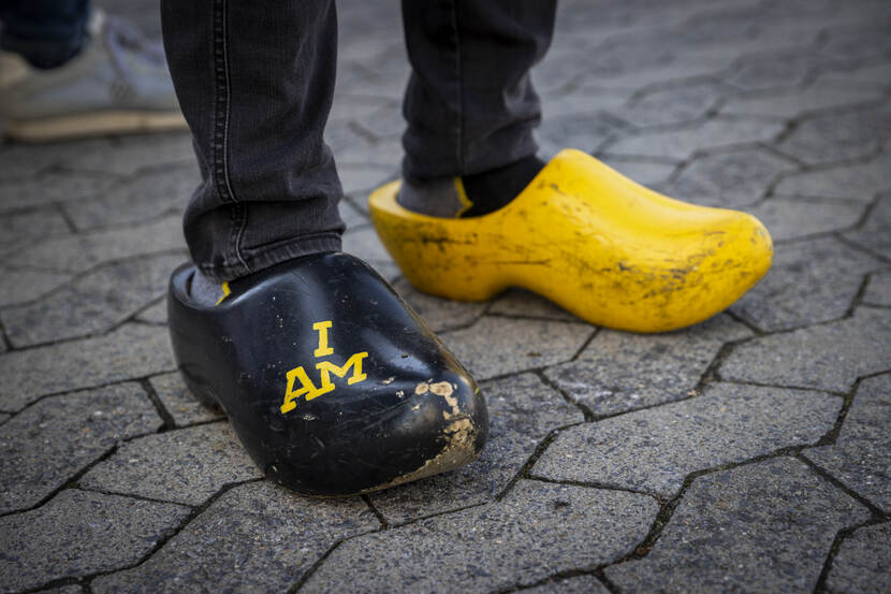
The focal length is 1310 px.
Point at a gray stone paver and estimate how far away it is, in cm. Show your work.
Location: (688, 437)
Endpoints: (534, 469), (841, 405)
Span in the image = √((841 − 534)² + (469 − 405)²) = 314 px
Actual span ≈ 20.1 cm
Distance from the camera = focal length × actual span / span in the image = 1310 × 20.1 / 314 = 83.9 cm
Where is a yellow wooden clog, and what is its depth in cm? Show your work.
Location: (584, 249)
Endpoints: (378, 233), (771, 259)
Span in the image = √((771 − 378)² + (259 − 233)²) = 394 px
Actual span ≈ 28.8 cm
Distance from the camera = focal length × actual span / span in the image = 1310 × 28.8 / 394 = 95.8 cm
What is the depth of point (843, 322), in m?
0.968
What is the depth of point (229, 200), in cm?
80.6
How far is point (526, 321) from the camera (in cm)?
101.6
